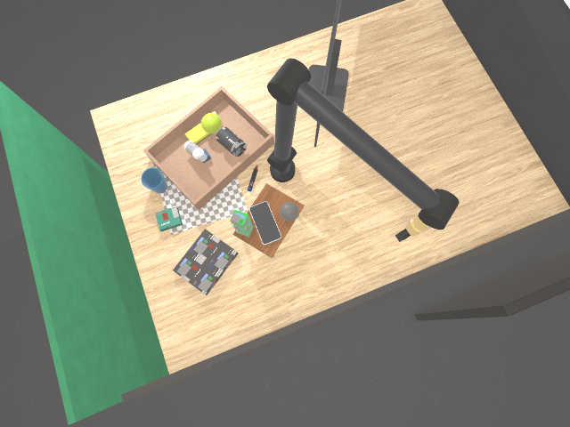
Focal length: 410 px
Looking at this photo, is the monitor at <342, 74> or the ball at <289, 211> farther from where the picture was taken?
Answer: The monitor.
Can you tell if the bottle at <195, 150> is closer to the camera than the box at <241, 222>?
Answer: Nope.
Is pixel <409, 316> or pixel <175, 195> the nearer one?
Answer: Pixel <175, 195>.
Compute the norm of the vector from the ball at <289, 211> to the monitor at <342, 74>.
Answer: 69 cm.
